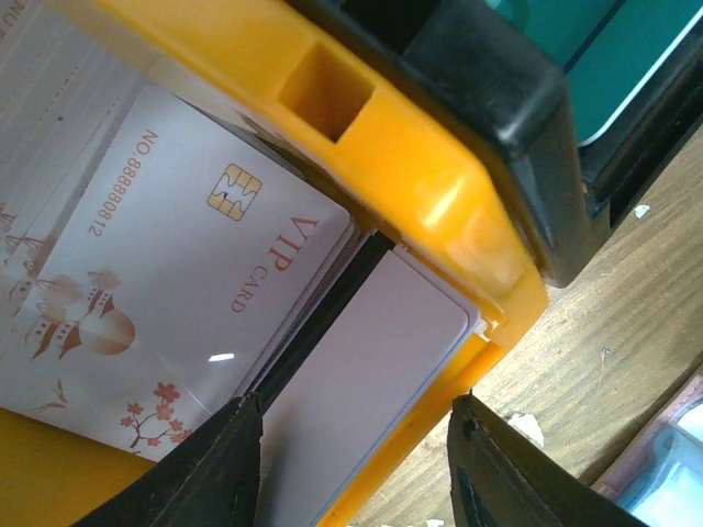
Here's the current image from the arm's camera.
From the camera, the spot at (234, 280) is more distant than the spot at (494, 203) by 56mm.
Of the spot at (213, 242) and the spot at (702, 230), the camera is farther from the spot at (702, 230).
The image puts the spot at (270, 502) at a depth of 86mm.
